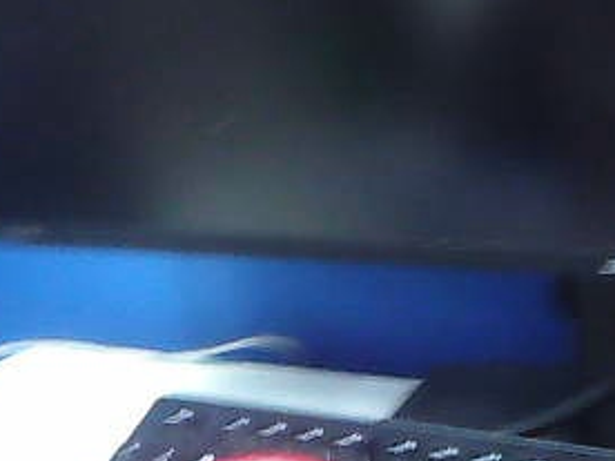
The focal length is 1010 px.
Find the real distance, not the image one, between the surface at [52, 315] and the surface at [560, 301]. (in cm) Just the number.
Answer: 33.5
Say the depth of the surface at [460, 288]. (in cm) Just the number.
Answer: 53.6
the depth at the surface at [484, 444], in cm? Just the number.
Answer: 43.2
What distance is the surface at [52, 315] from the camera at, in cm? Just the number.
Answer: 64.0
